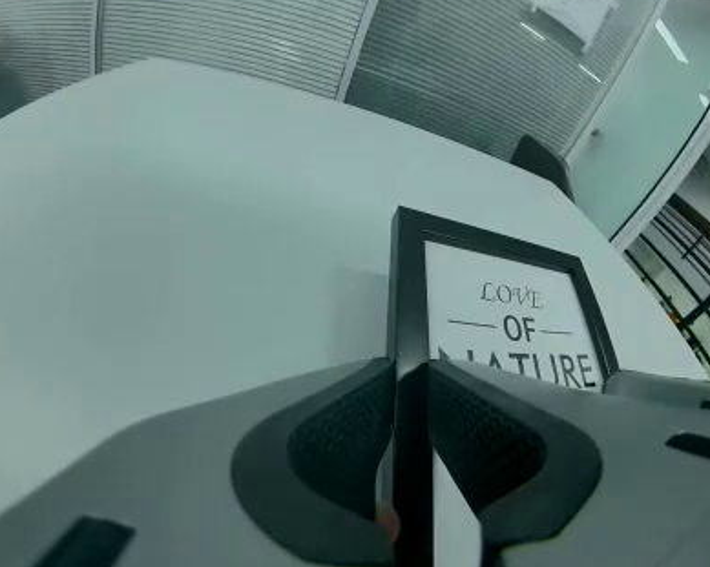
Q: which one is more distant the point at (510, 66) or the point at (407, 241)
A: the point at (510, 66)
Q: Depth order question: does the point at (522, 252) come after the point at (446, 186) going away from the camera?
A: no
Q: How far apart, point to point, are the point at (522, 252) and the point at (296, 148)? Use millimeters.
A: approximately 294 mm
Q: The point at (645, 103) and the point at (418, 15): which of them is farther from the lens?
A: the point at (645, 103)
